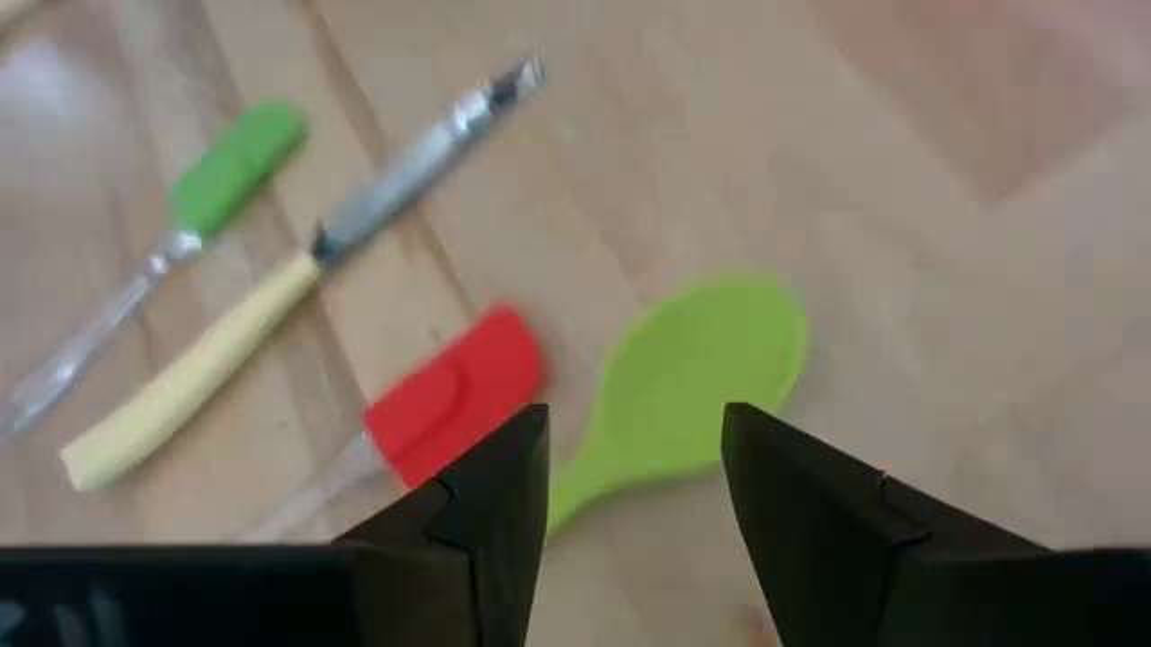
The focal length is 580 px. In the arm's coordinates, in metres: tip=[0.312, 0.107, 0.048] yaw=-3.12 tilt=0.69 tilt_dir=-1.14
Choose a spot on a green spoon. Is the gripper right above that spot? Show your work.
Green spoon: at (693, 376)
Where the gripper would land: (669, 435)
Offset right in the picture ~ 0.006 m
Offset up in the picture ~ 0.016 m
Picture right, in the arm's axes = (cos(yaw), sin(yaw)) = (cos(-3.12), sin(-3.12)) = (-1.000, -0.022)
Picture up, in the arm's axes = (-sin(yaw), cos(yaw)) = (0.022, -1.000)
Move = offset right * picture right + offset up * picture up = 0.006 * (-1.000, -0.022) + 0.016 * (0.022, -1.000) = (-0.006, -0.016) m
New position = tip + move = (0.312, 0.107) + (-0.006, -0.016) = (0.306, 0.091) m
Length of the move = sqrt((-0.006)**2 + (-0.016)**2) = 0.017 m
Lined up (within 0.02 m)? 0.017 < 0.02, so yes
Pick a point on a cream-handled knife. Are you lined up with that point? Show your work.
Cream-handled knife: at (198, 367)
Where the gripper would land: (669, 435)
Offset right in the picture ~ -0.164 m
Offset up in the picture ~ 0.027 m
Picture right, in the arm's axes = (cos(yaw), sin(yaw)) = (cos(-3.12), sin(-3.12)) = (-1.000, -0.022)
Picture up, in the arm's axes = (-sin(yaw), cos(yaw)) = (0.022, -1.000)
Move = offset right * picture right + offset up * picture up = -0.164 * (-1.000, -0.022) + 0.027 * (0.022, -1.000) = (0.165, -0.023) m
New position = tip + move = (0.312, 0.107) + (0.165, -0.023) = (0.477, 0.084) m
Length of the move = sqrt(0.165**2 + (-0.023)**2) = 0.167 m
Lined up (within 0.02 m)? 0.167 >= 0.02, so no
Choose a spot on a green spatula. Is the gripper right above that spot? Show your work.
Green spatula: at (227, 166)
Where the gripper would land: (669, 435)
Offset right in the picture ~ -0.178 m
Offset up in the picture ~ 0.112 m
Picture right, in the arm's axes = (cos(yaw), sin(yaw)) = (cos(-3.12), sin(-3.12)) = (-1.000, -0.022)
Picture up, in the arm's axes = (-sin(yaw), cos(yaw)) = (0.022, -1.000)
Move = offset right * picture right + offset up * picture up = -0.178 * (-1.000, -0.022) + 0.112 * (0.022, -1.000) = (0.180, -0.108) m
New position = tip + move = (0.312, 0.107) + (0.180, -0.108) = (0.492, -0.001) m
Length of the move = sqrt(0.180**2 + (-0.108)**2) = 0.210 m
Lined up (within 0.02 m)? 0.210 >= 0.02, so no
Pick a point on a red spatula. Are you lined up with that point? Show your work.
Red spatula: at (457, 396)
Where the gripper would land: (669, 435)
Offset right in the picture ~ -0.064 m
Offset up in the picture ~ 0.013 m
Picture right, in the arm's axes = (cos(yaw), sin(yaw)) = (cos(-3.12), sin(-3.12)) = (-1.000, -0.022)
Picture up, in the arm's axes = (-sin(yaw), cos(yaw)) = (0.022, -1.000)
Move = offset right * picture right + offset up * picture up = -0.064 * (-1.000, -0.022) + 0.013 * (0.022, -1.000) = (0.064, -0.012) m
New position = tip + move = (0.312, 0.107) + (0.064, -0.012) = (0.376, 0.095) m
Length of the move = sqrt(0.064**2 + (-0.012)**2) = 0.065 m
Lined up (within 0.02 m)? 0.065 >= 0.02, so no
